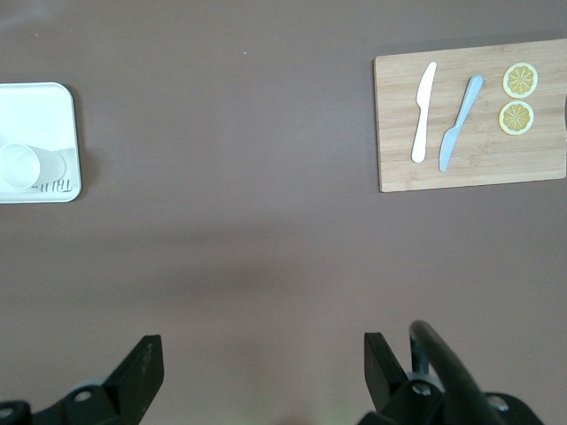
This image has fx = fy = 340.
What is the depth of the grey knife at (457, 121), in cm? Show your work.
Real size ≈ 16.8 cm
Opposite edges: (439, 165), (477, 75)
Size in the image = √((477 - 439)² + (165 - 75)²) = 98 px
Distance = focal length × real size / size in the image = 340 × 16.8 / 98 = 58.3 cm
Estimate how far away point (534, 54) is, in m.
0.59
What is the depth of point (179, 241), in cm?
66.1
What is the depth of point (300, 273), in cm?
66.1
